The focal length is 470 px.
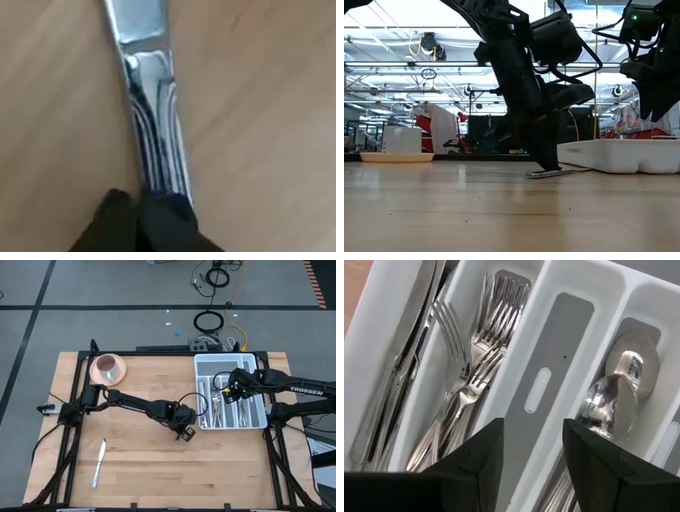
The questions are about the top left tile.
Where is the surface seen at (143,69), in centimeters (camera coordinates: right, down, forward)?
(-0.6, -1.3, 10.7)

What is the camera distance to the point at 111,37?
10.5cm

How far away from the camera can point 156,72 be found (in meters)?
0.108

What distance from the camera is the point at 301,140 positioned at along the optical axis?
0.122m

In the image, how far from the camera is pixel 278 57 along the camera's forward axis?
11.8 centimetres

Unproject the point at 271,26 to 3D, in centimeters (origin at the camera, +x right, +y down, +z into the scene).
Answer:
(2.3, -2.3, 11.6)

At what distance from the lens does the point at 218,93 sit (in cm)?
11.3

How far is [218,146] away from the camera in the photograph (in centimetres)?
11.5

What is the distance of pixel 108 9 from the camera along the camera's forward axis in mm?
104

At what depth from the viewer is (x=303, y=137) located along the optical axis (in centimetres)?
12.2

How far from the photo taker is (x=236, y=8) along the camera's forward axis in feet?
0.370

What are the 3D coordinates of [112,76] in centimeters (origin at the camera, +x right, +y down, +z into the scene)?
(-1.3, -1.1, 10.6)
